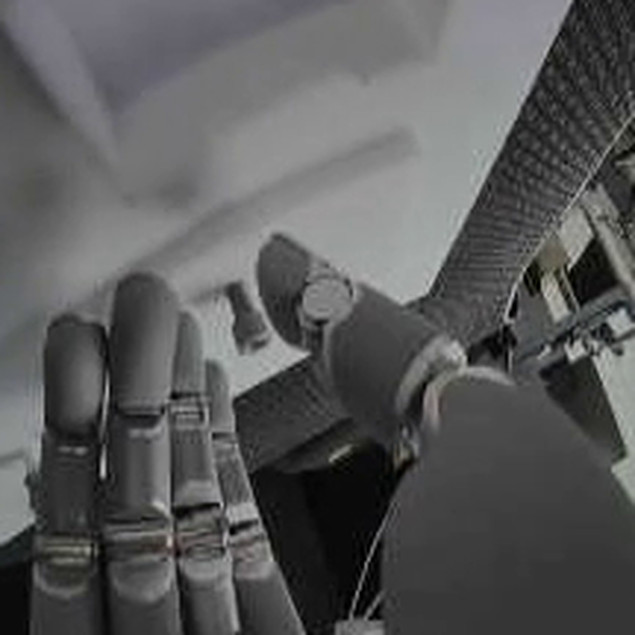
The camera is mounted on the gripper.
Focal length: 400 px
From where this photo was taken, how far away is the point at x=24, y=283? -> 97 mm.
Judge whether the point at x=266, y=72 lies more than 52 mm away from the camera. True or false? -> True.
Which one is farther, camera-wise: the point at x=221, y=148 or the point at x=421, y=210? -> The point at x=421, y=210.
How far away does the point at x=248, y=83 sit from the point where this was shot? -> 91 mm.
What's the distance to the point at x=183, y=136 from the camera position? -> 93 mm.
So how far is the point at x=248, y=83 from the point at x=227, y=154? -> 18 mm.
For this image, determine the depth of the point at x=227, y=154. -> 105 mm.
